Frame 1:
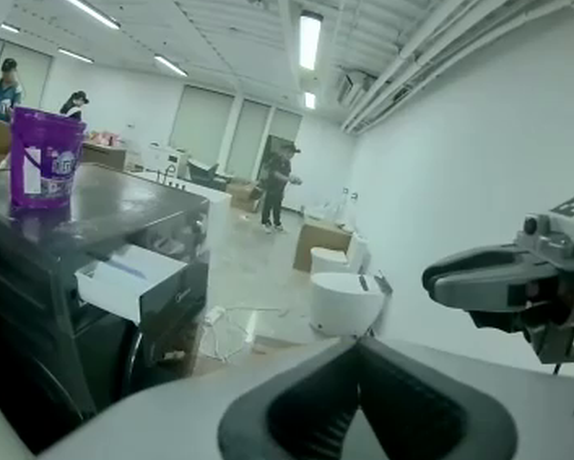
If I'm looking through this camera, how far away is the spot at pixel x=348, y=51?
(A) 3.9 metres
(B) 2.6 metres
B
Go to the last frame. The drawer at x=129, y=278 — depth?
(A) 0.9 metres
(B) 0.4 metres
B
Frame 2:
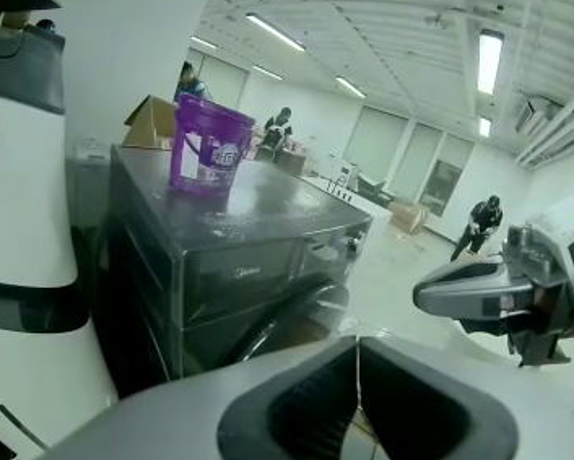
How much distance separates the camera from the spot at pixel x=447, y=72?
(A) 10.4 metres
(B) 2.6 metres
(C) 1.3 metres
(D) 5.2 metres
B
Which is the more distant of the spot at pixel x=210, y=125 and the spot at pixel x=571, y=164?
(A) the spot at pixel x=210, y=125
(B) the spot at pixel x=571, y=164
B
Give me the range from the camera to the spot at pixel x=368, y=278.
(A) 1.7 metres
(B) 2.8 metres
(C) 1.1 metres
B
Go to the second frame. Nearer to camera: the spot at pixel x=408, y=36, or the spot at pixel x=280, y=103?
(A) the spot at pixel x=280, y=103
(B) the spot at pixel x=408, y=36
B
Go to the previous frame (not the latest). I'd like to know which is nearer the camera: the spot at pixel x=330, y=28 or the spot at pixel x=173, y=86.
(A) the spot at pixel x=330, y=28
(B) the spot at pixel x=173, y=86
A
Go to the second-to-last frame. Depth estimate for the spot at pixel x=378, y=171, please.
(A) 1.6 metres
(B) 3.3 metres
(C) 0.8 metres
B
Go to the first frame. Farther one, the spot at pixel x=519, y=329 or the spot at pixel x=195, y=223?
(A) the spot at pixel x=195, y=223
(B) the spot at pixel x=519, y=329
A
